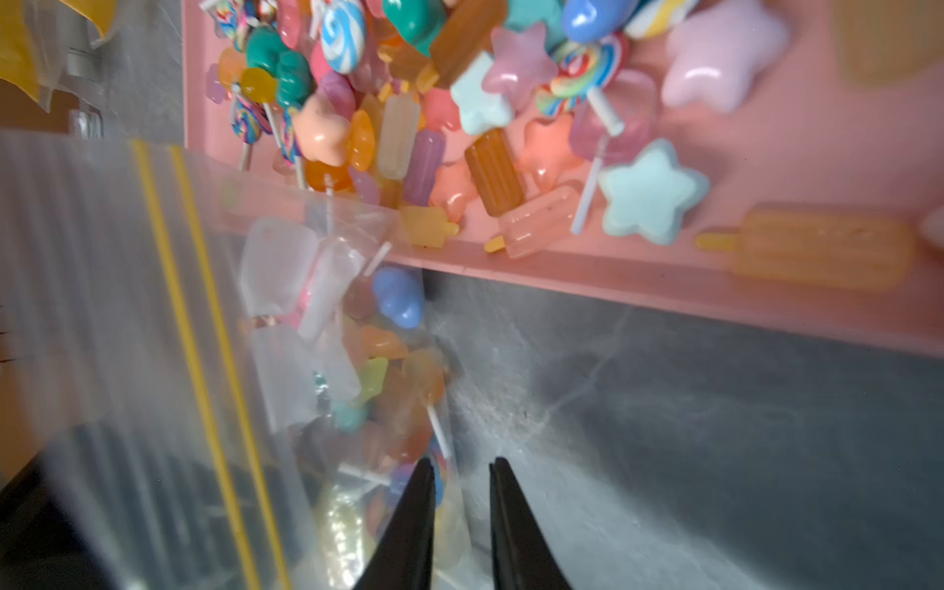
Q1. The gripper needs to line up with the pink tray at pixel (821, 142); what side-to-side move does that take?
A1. 8.1 centimetres right

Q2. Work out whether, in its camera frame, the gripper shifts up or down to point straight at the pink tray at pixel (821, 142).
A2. Up

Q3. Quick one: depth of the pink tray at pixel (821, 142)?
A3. 7.4 centimetres

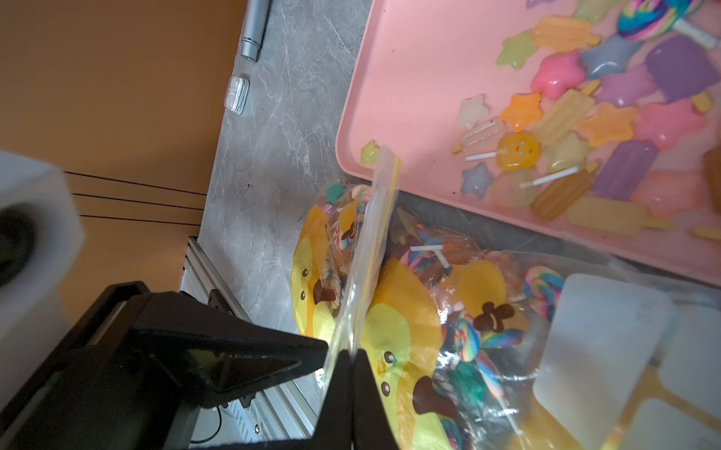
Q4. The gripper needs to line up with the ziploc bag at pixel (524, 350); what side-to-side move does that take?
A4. 7.8 centimetres right

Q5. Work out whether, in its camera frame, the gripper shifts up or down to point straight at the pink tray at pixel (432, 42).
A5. Up

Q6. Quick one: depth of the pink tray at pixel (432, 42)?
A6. 20.6 centimetres

